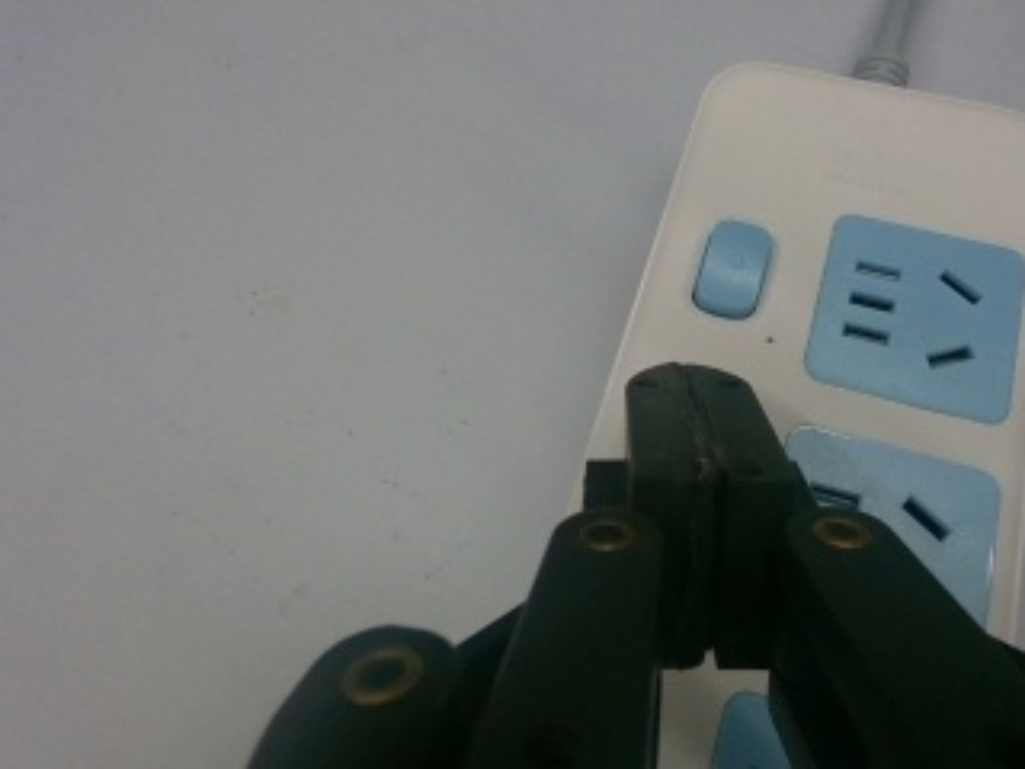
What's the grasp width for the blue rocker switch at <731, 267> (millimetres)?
11 millimetres

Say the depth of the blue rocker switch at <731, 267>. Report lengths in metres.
0.123 metres

